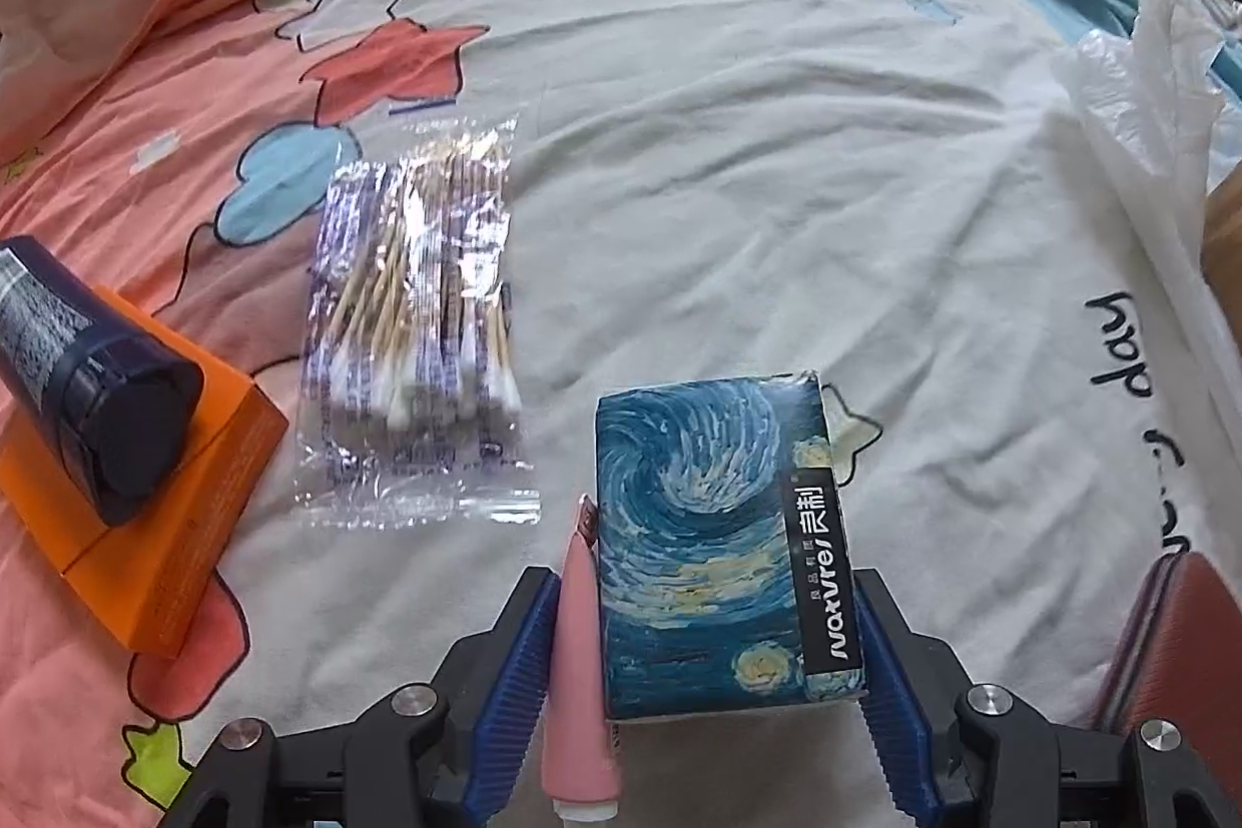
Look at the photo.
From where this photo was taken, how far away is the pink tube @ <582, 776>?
approx. 9.5 cm
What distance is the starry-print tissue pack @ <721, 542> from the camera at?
approx. 10.6 cm
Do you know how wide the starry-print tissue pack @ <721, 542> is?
approx. 4.4 cm
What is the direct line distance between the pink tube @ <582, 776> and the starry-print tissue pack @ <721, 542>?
approx. 4.9 cm
